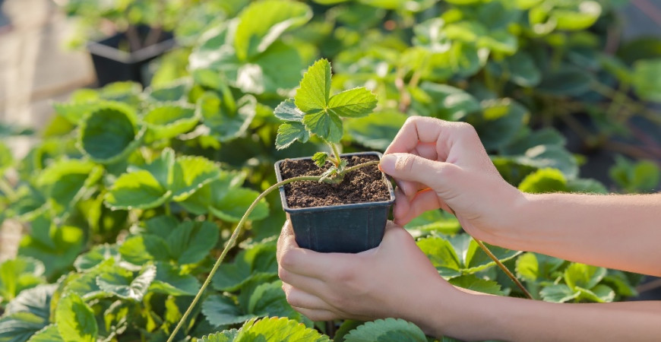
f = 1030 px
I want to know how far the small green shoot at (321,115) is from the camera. Approx. 826 mm
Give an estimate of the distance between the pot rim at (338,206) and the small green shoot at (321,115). Approx. 80 mm
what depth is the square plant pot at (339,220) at Approx. 812 mm
